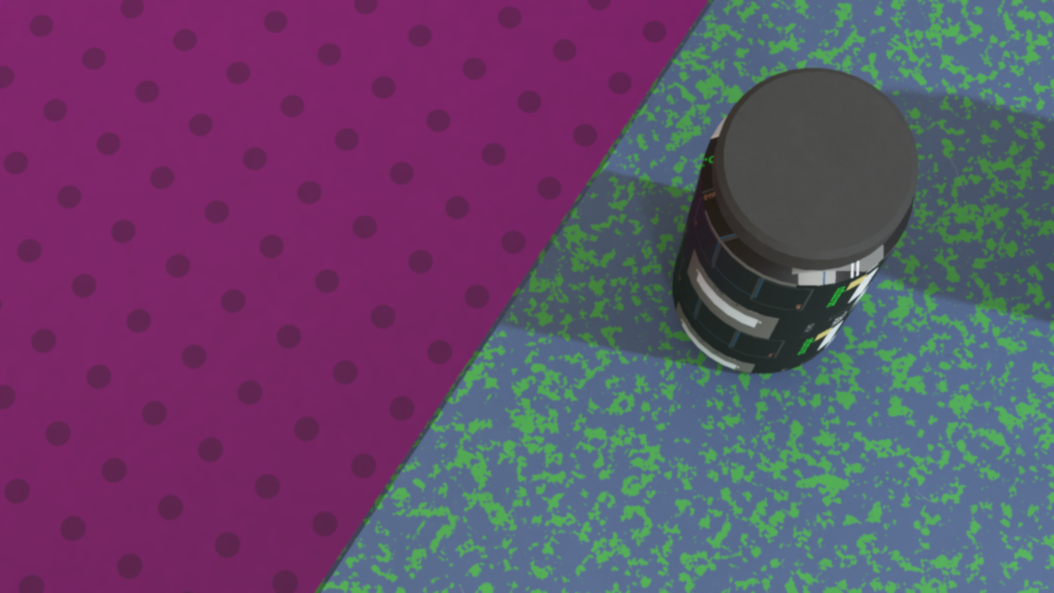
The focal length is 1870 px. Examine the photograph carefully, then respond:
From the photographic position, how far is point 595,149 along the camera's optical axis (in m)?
1.306

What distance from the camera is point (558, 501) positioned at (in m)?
0.638

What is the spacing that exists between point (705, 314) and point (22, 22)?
33.89 inches

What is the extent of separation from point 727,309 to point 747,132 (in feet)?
0.259

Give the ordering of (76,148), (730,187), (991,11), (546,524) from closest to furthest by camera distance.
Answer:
(730,187) < (546,524) < (991,11) < (76,148)

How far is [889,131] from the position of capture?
1.708 ft

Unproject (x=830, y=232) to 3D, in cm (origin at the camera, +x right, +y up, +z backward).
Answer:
(8.3, 1.8, -51.3)

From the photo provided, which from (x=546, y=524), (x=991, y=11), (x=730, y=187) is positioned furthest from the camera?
(x=991, y=11)

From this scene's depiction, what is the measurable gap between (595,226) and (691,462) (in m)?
0.091

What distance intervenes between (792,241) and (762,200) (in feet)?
0.046

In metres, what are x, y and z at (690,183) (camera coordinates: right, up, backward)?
(0.058, 0.040, -0.667)

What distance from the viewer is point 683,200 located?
0.665 m

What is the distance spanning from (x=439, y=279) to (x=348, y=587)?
661 mm

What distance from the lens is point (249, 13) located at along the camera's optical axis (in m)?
1.333

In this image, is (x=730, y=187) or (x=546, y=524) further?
(x=546, y=524)

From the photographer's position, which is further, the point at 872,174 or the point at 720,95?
the point at 720,95

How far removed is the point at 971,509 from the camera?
25.07 inches

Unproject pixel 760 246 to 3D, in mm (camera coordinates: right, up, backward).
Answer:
(65, 14, -519)

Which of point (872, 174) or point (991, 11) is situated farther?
point (991, 11)

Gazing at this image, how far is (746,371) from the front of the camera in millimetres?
642

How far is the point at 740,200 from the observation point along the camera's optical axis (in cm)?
51.6

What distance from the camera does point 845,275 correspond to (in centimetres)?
53.0

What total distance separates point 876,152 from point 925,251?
0.150 m
